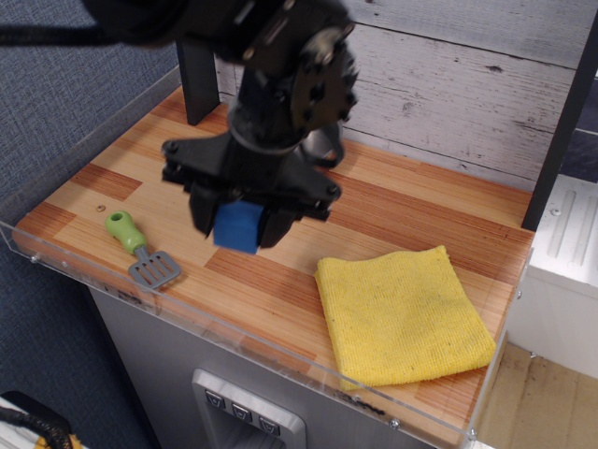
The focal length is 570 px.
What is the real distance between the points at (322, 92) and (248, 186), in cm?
8.5
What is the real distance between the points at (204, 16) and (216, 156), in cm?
14.2
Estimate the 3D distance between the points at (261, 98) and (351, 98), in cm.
4.2
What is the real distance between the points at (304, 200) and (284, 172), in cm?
2.5
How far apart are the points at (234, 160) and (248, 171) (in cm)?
1.1
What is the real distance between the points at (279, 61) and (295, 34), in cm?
1.3
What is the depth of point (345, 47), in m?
0.223
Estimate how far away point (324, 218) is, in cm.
34.4
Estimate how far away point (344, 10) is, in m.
0.210
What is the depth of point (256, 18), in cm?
19.3
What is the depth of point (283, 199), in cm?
33.5
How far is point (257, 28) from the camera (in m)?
0.193
